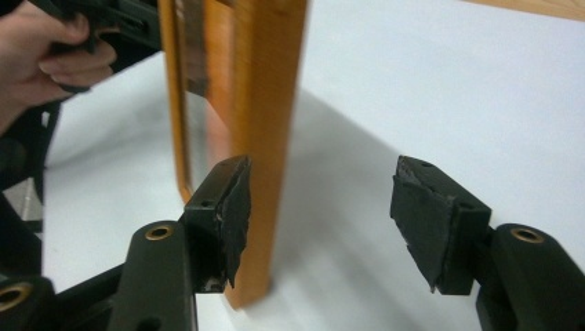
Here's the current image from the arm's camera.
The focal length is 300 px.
Estimate the distance between the camera and the point at [108, 108].
Answer: 40.5 cm
Estimate the distance between the camera and the point at [563, 24].
Answer: 27.4 cm
Estimate the distance between the camera and the point at [192, 235].
Answer: 6.8 cm
